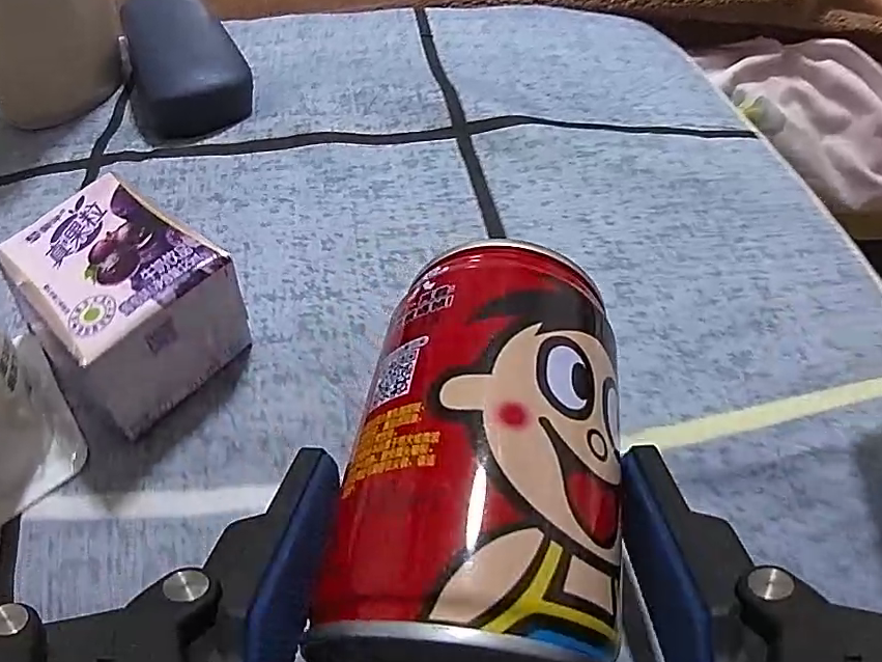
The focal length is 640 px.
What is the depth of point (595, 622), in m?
0.082
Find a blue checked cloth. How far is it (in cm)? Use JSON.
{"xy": [592, 147], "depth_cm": 26.6}
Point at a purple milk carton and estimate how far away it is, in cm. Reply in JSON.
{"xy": [125, 315], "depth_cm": 14.0}
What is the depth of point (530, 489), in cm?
8.9
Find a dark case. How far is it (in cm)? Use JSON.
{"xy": [181, 77], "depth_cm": 25.1}
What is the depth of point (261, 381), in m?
0.175
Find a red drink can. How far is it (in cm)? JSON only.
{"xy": [488, 450], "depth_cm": 9.4}
